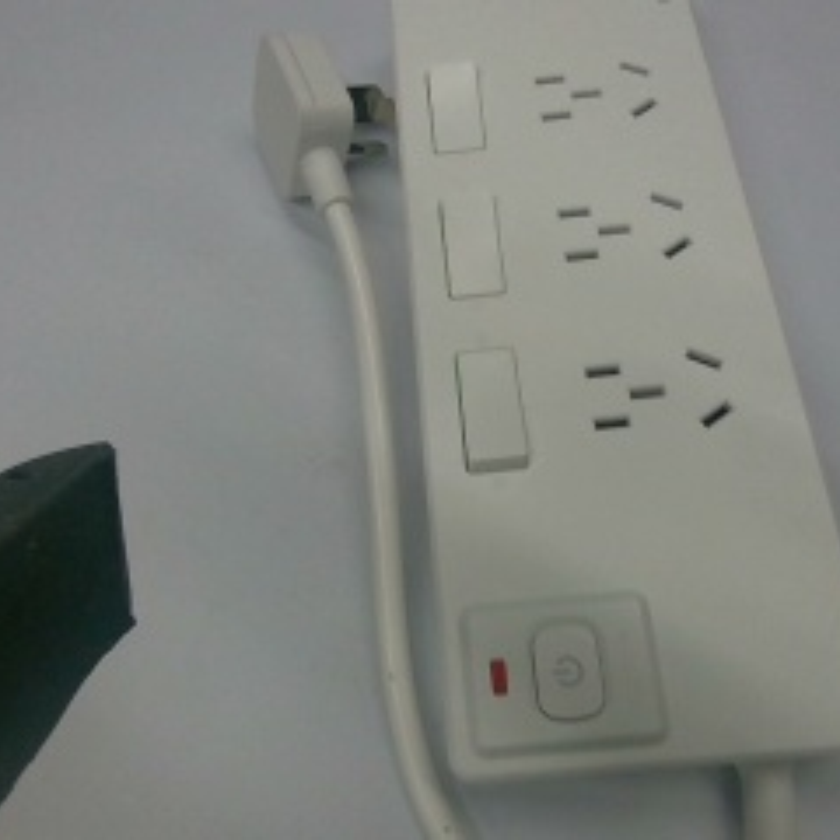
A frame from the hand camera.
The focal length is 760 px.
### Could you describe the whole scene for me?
A white power strip lies on a plain pale surface, with three rows of sockets, a rocker switch beside each row, and a power button next to a small red rectangle. To its left is a white plug with its prongs facing the strip and a cord running down toward the bottom of the picture. A dark, angular piece that looks like a gripper finger pokes in from the left edge.

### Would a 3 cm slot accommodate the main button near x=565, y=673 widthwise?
yes

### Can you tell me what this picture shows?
A white power strip with switches and sockets lies on a pale surface next to a white plug and its cord, with a dark gripper tip at the left edge.

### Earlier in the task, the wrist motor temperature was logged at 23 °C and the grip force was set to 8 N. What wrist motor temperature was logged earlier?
The wrist motor temperature was logged at 23 °C.

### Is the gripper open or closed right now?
I can't tell, because only one dark finger is visible at the left edge.

